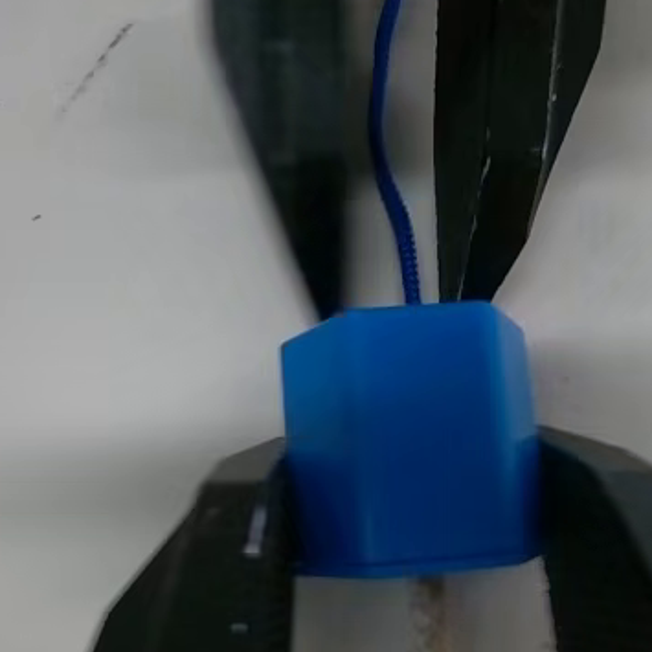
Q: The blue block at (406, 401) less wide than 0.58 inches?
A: No.
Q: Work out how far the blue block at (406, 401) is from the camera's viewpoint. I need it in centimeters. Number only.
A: 8.1
